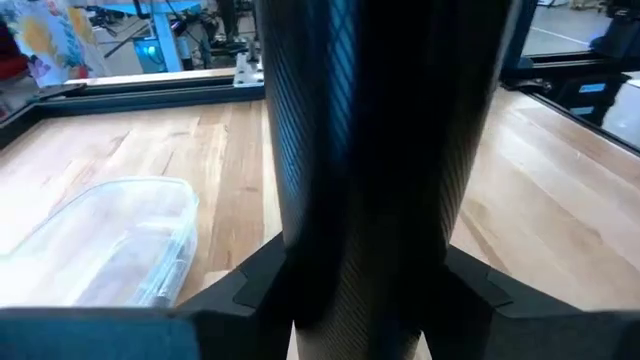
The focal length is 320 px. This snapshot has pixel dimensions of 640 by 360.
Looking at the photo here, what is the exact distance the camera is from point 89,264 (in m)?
0.243

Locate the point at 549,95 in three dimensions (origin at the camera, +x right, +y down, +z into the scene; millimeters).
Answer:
(390, -149, 550)

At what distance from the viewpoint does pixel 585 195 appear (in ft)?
0.981

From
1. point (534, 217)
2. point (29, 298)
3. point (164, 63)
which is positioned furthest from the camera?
point (164, 63)

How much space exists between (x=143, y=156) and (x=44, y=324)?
38.6 centimetres

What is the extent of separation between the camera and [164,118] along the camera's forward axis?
45.8 centimetres

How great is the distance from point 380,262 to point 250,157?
31.8cm

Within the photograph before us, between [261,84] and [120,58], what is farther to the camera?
[120,58]

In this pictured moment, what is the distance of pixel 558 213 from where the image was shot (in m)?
0.280

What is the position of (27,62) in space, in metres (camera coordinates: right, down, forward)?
(-1.836, -0.745, 1.996)

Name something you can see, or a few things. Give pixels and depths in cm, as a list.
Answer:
- dark tube (374,170): 5.5 cm

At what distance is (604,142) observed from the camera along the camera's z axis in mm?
374

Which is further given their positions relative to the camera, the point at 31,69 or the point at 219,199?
the point at 31,69

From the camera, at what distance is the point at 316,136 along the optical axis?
2.17 inches

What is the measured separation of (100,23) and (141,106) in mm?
2462

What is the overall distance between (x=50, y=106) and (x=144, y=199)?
32.4 cm

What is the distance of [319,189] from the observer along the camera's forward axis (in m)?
0.060

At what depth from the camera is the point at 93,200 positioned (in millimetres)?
285
